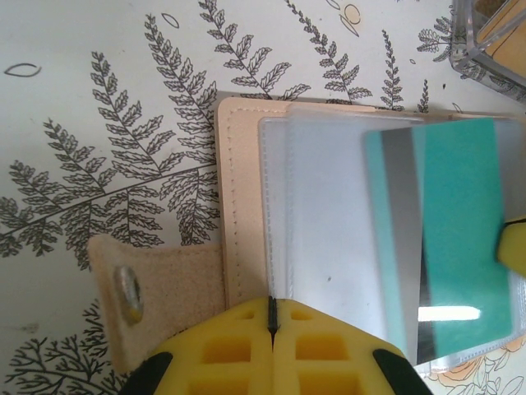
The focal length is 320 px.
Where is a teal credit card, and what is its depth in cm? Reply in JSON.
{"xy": [437, 197], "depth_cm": 11.4}
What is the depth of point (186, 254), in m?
0.09
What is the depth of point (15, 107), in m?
0.07
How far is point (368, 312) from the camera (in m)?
0.11
